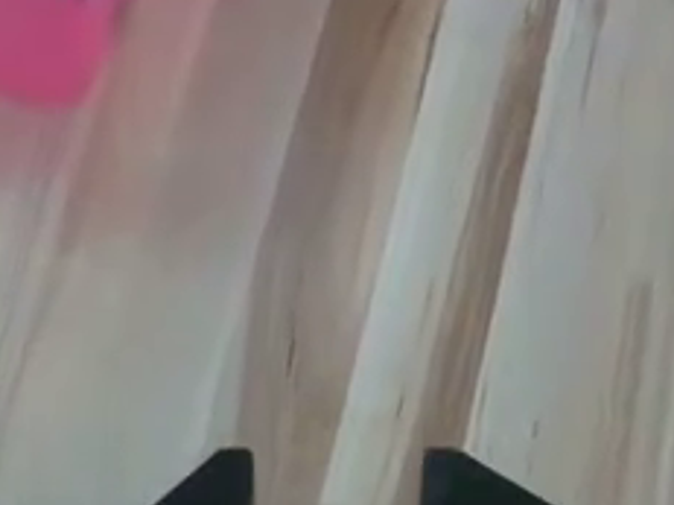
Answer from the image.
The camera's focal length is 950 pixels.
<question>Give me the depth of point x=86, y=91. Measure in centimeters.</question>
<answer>Approximately 35.4cm.</answer>
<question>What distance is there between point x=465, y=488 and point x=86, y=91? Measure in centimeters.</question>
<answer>Approximately 29.2cm.</answer>
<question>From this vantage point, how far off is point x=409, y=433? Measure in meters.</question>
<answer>Approximately 0.332m.</answer>
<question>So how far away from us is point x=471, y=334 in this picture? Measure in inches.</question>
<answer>Approximately 13.6in.</answer>
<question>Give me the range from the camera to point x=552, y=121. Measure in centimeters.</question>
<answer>Approximately 37.8cm.</answer>
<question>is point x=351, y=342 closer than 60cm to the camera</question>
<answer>Yes.</answer>
